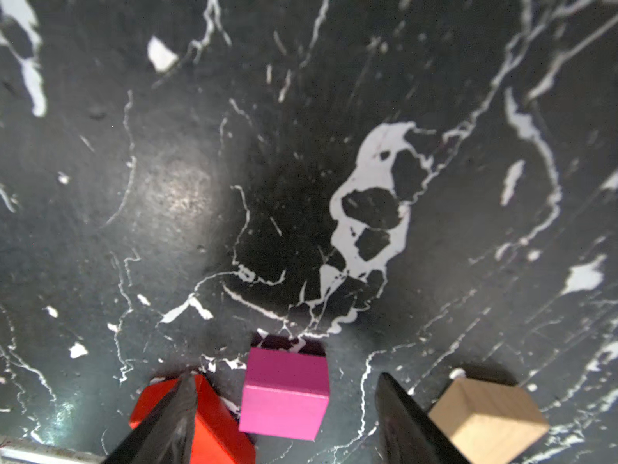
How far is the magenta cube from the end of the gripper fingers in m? About 0.004 meters.
